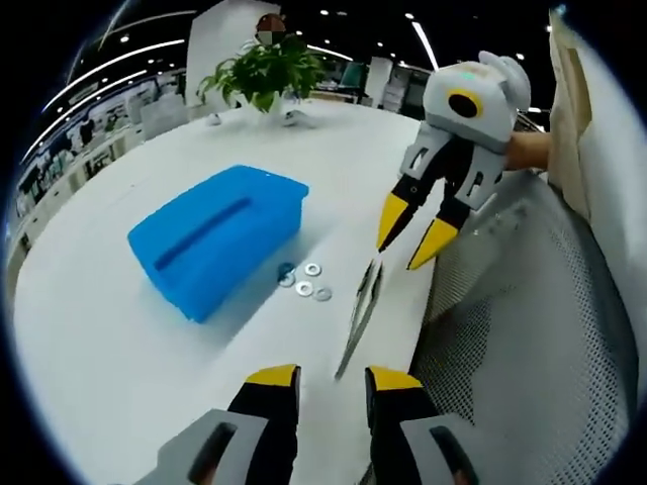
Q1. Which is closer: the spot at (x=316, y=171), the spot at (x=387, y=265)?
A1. The spot at (x=387, y=265).

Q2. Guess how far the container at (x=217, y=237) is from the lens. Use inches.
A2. 8 inches.

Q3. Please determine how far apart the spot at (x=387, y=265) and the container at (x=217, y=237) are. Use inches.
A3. 8 inches.

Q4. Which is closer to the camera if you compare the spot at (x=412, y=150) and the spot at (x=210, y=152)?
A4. The spot at (x=412, y=150).

